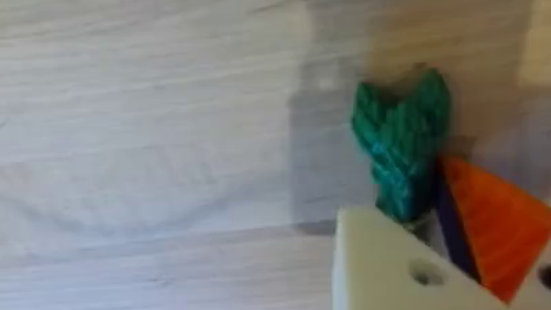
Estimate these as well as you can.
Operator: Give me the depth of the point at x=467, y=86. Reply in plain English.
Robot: The point at x=467, y=86 lies at roughly 18 centimetres from the camera.
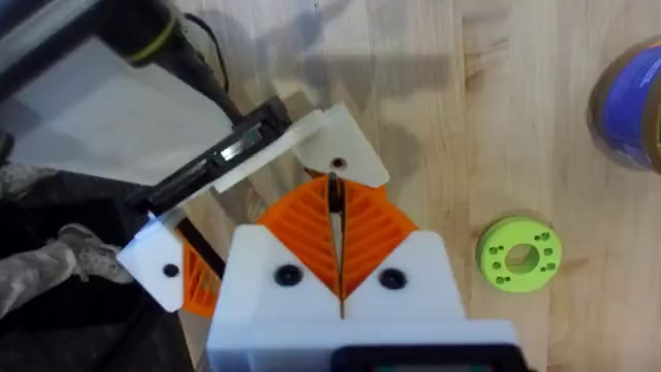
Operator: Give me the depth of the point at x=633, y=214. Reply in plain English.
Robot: The point at x=633, y=214 lies at roughly 42 centimetres from the camera.
